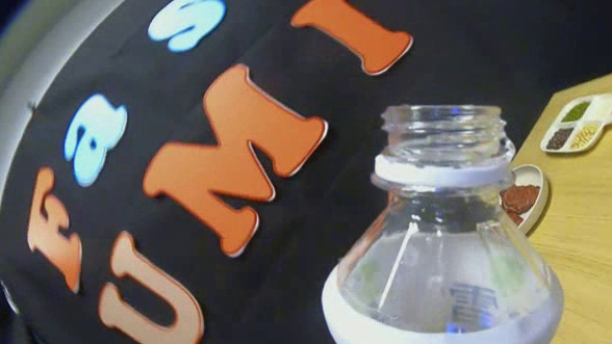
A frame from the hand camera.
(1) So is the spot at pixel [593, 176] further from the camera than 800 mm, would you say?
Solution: No.
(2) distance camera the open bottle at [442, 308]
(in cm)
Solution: 6.0 cm.
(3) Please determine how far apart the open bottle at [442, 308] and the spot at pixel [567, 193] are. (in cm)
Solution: 50.5 cm.
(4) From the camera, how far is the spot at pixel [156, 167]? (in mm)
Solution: 739 mm.
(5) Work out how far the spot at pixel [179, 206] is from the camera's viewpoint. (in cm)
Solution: 71.5 cm.
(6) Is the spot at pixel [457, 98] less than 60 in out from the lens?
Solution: Yes.
